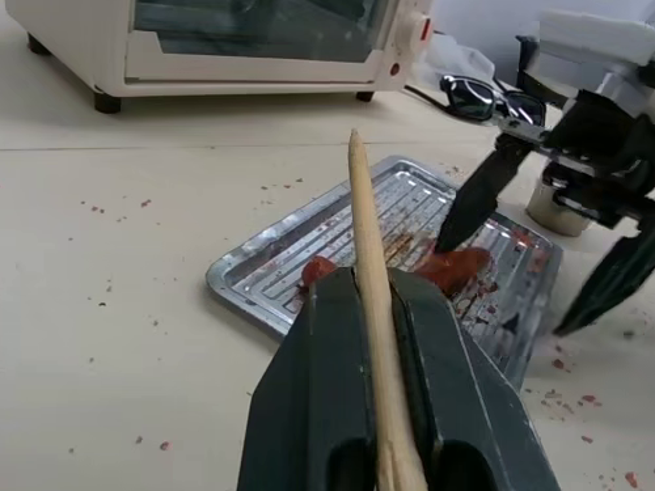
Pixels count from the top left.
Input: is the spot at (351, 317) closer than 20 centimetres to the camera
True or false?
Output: True.
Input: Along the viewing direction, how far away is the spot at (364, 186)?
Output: 12.1 centimetres.
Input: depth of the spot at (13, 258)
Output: 22.3 centimetres.
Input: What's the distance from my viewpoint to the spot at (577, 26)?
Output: 22.1 centimetres.
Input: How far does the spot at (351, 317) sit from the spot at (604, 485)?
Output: 20.3 centimetres.
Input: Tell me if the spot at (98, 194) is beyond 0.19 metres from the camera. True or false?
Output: True.
